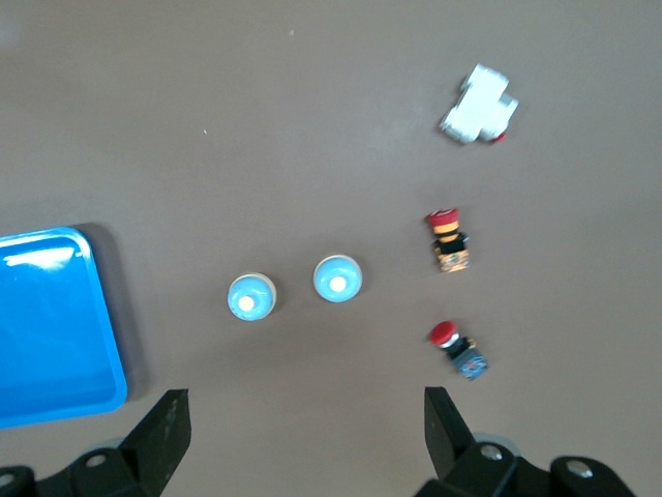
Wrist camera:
Prompt: How far apart are the spot at x=407, y=238 and the spot at x=317, y=350 in real space, point to point (cm)?
Response: 20.0 cm

Prompt: What's the z-distance of the bells near x=251, y=298 from the camera (cm)?
Response: 51.0 cm

Prompt: Given 43 cm, is the tray near x=46, y=330 nearer the camera than that?
Response: No

Prompt: Estimate, in the real 3D scene, the distance from the bells near x=251, y=298 to the tray near x=46, y=330. Answer in cm.
Response: 31.6 cm

Prompt: I need to know if the spot at x=577, y=425 is closer than 20 cm to the camera.
Response: No

Prompt: Give me the range from the camera to the spot at x=317, y=350. Answer in cm.
Response: 56.3 cm

